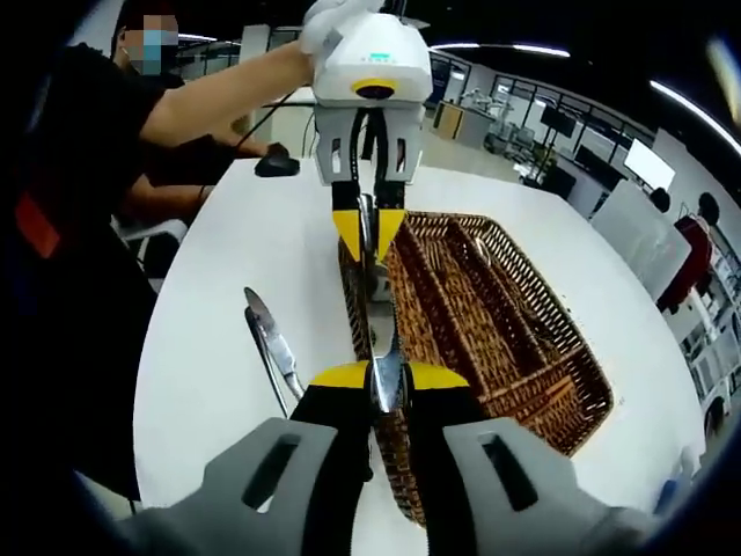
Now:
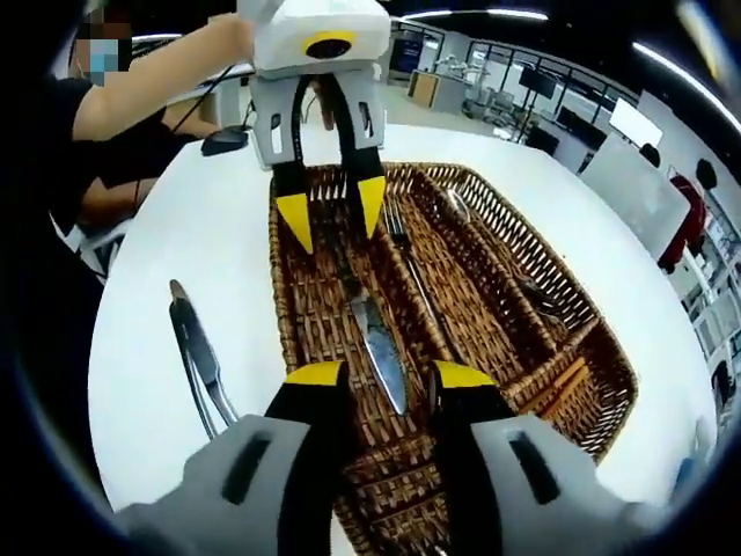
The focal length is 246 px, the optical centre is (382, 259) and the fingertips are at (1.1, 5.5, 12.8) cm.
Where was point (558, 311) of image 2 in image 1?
[553, 338]
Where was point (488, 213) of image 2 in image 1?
[504, 258]
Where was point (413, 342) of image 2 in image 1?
[446, 350]
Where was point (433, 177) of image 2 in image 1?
[464, 226]
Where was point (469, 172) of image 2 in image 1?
[492, 222]
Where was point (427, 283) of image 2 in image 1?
[457, 310]
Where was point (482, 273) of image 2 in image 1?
[496, 306]
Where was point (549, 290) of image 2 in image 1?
[547, 322]
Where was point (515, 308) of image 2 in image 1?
[519, 332]
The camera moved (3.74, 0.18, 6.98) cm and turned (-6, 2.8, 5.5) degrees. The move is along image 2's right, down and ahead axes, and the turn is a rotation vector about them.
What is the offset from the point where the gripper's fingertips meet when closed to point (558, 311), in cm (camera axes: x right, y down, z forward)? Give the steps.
Same point in image 1: (553, 338)
Lens distortion: too large to triangulate
Estimated depth ≈ 19.6 cm
Right of the camera ≈ 17.6 cm
Down from the camera ≈ 5.2 cm
From the fingertips = (right, down, depth) - fingertips = (17.6, 5.2, 19.6) - (1.1, 5.5, 12.8) = (16.5, -0.3, 6.8) cm
Between the fingers? no
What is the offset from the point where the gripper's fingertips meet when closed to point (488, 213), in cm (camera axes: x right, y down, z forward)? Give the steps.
Same point in image 1: (504, 258)
Lens distortion: small
Corrected for the turn = (504, 258) rotated by (6, -2.8, -5.5) degrees = (488, 221)
Parallax in y = 221 - 213 = 8 px, too small to triangulate
Estimated depth ≈ 28.4 cm
Right of the camera ≈ 13.2 cm
Down from the camera ≈ -5.7 cm
From the fingertips = (right, down, depth) - fingertips = (13.2, -5.7, 28.4) - (1.1, 5.5, 12.8) = (12.1, -11.2, 15.6) cm
Between the fingers? no
